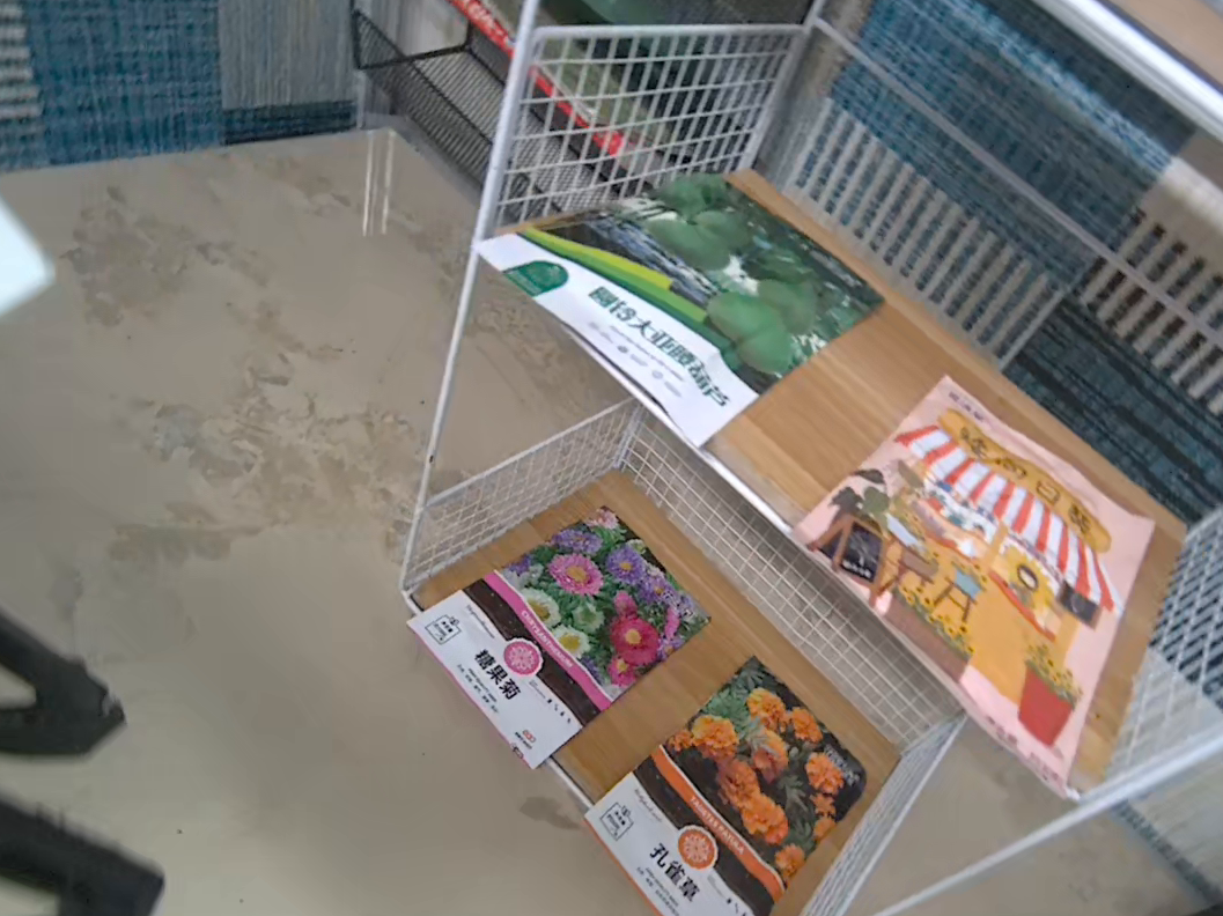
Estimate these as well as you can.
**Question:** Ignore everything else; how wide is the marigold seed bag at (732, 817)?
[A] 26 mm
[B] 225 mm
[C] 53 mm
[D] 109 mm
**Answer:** D

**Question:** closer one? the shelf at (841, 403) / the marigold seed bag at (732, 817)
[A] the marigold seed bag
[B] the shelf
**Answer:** B

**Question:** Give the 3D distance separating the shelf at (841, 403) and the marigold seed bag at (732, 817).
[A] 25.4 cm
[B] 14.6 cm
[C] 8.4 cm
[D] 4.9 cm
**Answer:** A

